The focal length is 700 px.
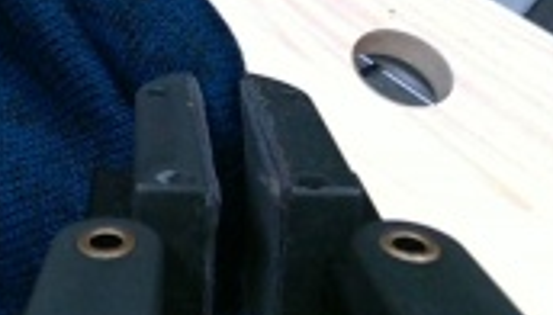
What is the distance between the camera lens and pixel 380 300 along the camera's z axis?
0.215 ft

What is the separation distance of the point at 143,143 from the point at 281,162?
16mm

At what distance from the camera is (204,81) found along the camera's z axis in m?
0.10

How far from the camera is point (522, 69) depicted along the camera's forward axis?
36.8cm

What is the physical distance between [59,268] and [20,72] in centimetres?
5.2

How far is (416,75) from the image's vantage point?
0.36 metres

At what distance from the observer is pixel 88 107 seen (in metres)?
0.10

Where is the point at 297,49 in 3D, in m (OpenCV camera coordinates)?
(0.009, -0.052, 0.337)

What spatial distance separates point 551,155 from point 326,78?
10.4 cm

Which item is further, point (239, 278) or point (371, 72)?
point (371, 72)

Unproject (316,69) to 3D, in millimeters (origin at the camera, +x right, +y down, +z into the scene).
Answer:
(18, -42, 334)

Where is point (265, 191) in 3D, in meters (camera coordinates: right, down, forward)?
(-0.002, 0.004, 0.082)

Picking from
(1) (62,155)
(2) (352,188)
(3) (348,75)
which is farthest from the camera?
(3) (348,75)

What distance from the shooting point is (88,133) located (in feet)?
0.32

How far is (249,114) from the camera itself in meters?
0.09

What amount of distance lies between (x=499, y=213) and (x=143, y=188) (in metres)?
0.26

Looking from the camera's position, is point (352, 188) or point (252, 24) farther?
point (252, 24)

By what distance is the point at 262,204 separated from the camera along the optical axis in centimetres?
8.4

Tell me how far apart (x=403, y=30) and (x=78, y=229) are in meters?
0.32

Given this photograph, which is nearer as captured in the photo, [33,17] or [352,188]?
[352,188]

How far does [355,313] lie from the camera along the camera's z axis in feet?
0.23

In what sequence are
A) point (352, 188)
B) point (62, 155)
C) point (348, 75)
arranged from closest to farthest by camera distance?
point (352, 188)
point (62, 155)
point (348, 75)
